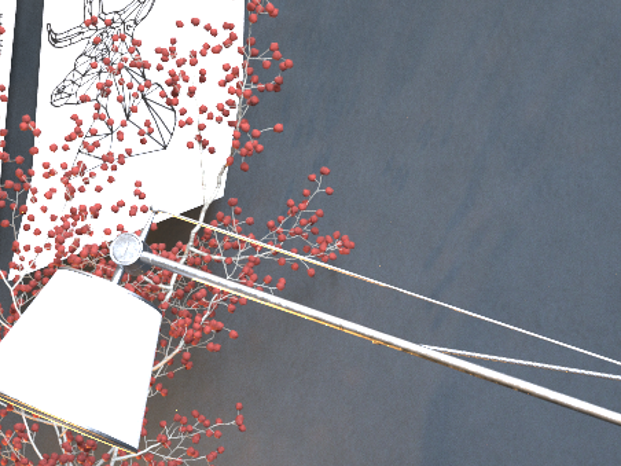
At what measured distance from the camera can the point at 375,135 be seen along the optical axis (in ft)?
4.66

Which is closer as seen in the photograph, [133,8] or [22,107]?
[133,8]

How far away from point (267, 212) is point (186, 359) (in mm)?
382

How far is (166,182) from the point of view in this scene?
1496mm

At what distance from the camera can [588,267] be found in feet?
3.81

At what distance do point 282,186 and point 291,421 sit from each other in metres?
0.30

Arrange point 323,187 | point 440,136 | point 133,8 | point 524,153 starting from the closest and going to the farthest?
point 524,153 < point 440,136 < point 323,187 < point 133,8

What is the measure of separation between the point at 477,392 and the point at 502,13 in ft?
1.35

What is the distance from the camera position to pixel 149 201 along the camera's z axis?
4.95 ft

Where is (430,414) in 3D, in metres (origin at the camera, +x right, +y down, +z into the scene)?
(0.12, 0.19, 1.25)

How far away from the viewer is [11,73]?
2.10 m

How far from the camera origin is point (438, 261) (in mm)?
1300

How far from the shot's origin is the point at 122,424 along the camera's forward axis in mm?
756

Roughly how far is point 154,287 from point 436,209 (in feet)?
1.08

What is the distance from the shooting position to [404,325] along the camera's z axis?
1311mm

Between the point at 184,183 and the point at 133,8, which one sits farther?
the point at 133,8

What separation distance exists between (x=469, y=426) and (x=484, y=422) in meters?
0.02

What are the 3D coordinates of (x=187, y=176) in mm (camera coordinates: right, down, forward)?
(-148, -67, 1468)

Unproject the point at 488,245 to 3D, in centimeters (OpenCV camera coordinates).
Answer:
(18, 1, 126)

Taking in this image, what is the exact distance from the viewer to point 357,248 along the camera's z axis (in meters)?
1.39

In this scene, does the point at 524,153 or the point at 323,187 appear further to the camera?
the point at 323,187

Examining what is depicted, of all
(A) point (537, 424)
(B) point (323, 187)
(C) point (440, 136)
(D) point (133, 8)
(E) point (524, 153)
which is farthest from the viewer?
(D) point (133, 8)

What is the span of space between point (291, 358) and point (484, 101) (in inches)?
14.6
